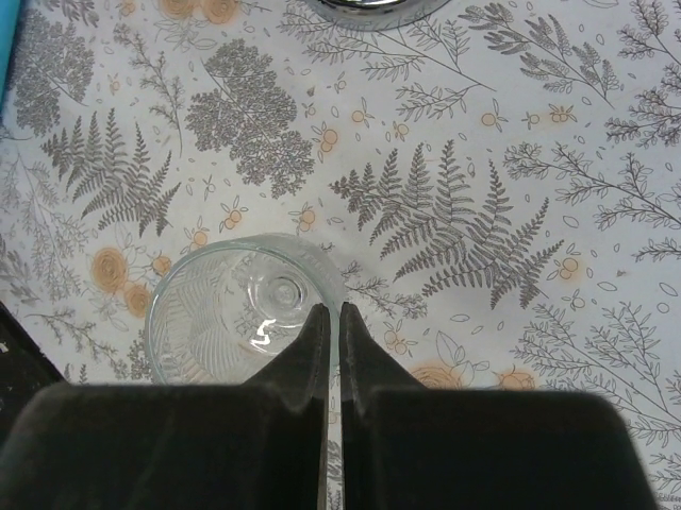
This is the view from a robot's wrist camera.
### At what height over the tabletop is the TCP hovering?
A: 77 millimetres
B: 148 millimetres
B

